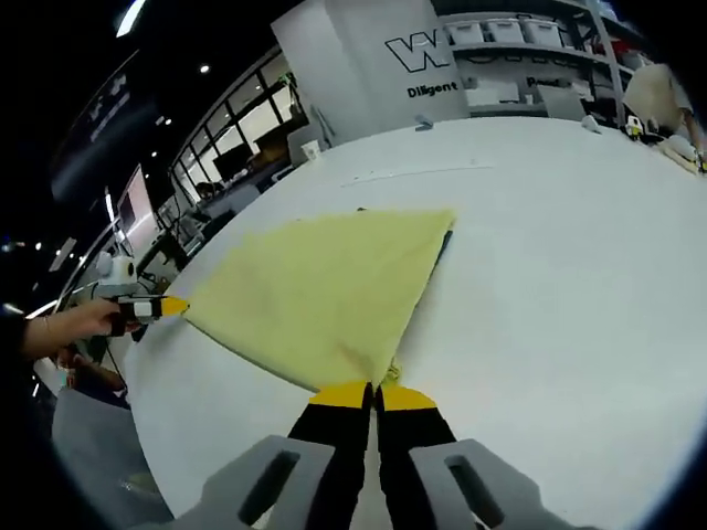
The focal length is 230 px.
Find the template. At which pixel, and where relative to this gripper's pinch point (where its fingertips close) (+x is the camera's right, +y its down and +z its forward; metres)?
(446, 245), offset (0.066, -0.083, 0.084)

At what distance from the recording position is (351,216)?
28.7 cm

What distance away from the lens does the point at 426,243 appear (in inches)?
7.87

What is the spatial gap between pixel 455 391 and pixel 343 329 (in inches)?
3.41

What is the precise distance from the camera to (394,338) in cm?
14.3

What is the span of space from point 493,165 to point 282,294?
0.369m

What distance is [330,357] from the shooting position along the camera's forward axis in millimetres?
148

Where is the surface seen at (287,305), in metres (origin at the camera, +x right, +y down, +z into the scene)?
(-0.071, 0.027, 0.204)

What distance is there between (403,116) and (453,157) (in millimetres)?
2322

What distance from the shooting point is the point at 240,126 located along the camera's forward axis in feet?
10.668

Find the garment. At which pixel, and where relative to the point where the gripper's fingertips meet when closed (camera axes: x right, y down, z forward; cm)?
[320,293], offset (-5.0, -4.0, 7.1)

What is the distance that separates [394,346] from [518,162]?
37.0 centimetres

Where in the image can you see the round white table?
(574, 276)

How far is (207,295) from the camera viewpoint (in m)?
0.311

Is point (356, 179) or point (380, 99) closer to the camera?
point (356, 179)

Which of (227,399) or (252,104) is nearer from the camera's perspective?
(227,399)

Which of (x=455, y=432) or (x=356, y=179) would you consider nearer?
(x=455, y=432)

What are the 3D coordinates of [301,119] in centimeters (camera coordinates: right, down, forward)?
(-71.2, -172.4, 209.8)

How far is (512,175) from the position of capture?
272 mm

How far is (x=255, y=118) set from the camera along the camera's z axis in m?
3.073
